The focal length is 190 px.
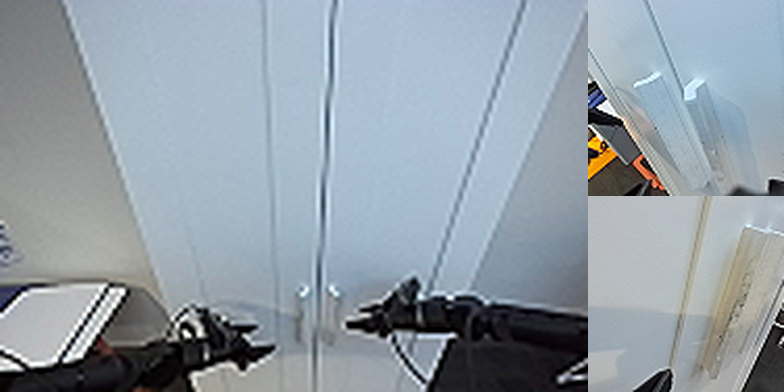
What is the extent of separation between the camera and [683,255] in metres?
0.164

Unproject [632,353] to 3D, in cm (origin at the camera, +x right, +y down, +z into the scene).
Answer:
(-4.9, 5.5, 17.5)

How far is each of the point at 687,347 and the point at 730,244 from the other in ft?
0.443

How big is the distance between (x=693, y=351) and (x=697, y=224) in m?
0.168

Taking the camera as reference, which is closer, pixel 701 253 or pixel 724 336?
pixel 701 253

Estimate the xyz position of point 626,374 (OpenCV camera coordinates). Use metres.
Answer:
(-0.058, 0.078, 0.182)

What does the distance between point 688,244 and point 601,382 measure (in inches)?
5.57

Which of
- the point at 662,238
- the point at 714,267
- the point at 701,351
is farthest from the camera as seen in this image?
the point at 701,351

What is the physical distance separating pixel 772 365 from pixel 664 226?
1829mm

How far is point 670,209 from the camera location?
0.442 feet

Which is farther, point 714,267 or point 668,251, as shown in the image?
point 714,267

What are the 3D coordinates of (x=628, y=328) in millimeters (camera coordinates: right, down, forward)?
(-48, 29, 157)

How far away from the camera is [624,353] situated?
0.167 meters

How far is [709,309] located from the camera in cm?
23.5

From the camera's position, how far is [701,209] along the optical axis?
0.154m

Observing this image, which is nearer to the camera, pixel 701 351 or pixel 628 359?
pixel 628 359

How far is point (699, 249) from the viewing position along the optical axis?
17.2cm

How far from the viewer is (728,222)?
0.610ft

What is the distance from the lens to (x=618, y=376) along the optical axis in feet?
0.573

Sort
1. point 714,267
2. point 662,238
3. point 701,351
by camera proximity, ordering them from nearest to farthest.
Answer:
1. point 662,238
2. point 714,267
3. point 701,351

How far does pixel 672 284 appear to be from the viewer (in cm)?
17.1

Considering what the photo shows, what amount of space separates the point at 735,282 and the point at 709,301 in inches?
1.47

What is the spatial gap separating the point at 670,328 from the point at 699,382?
7.49 inches
